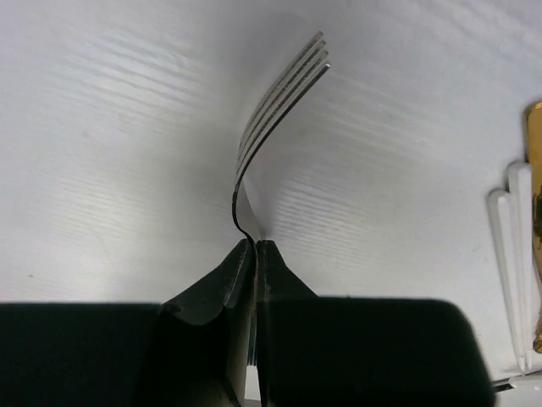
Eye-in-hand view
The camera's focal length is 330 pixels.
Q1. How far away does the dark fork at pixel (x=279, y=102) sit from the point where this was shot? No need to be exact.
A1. It's roughly 10 centimetres from the lens.

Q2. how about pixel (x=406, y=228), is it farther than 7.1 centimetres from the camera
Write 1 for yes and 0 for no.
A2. 1

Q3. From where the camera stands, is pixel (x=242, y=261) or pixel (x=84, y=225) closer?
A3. It's pixel (x=242, y=261).

